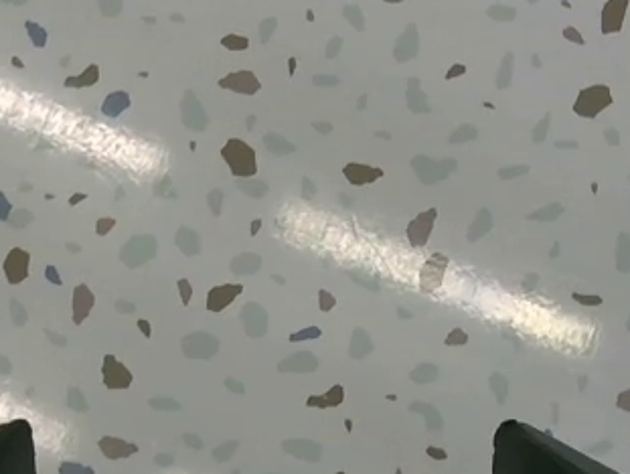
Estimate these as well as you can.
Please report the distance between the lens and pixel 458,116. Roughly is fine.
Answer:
16in
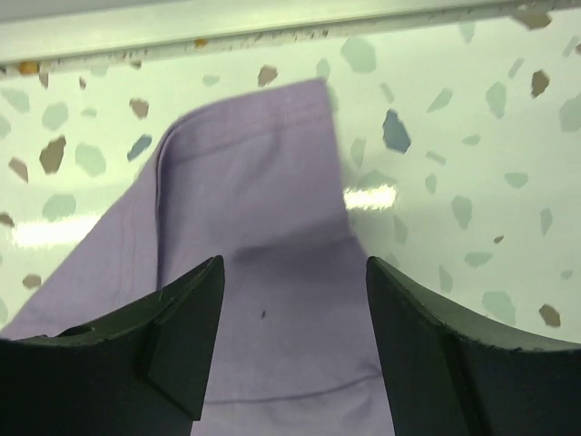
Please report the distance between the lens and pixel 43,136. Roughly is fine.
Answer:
7in
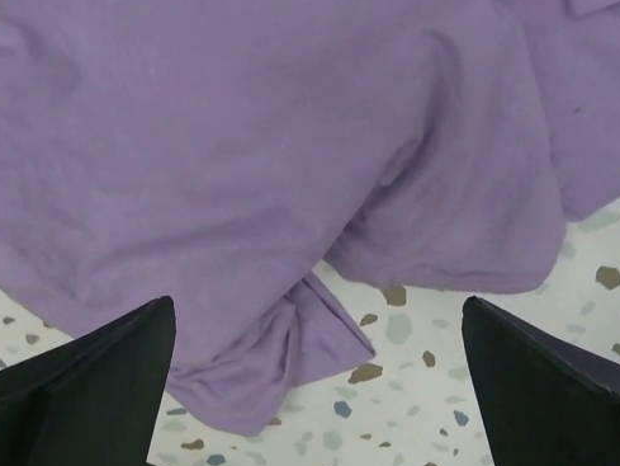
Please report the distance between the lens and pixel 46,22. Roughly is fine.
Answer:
11in
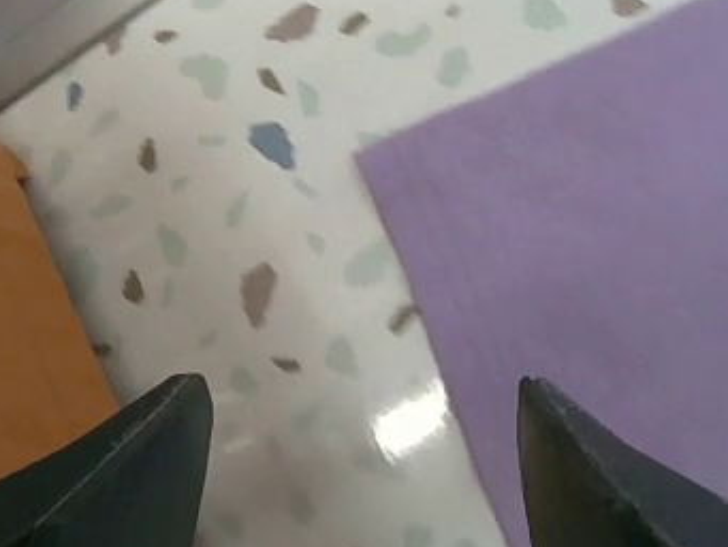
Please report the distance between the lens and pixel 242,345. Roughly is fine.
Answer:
12in
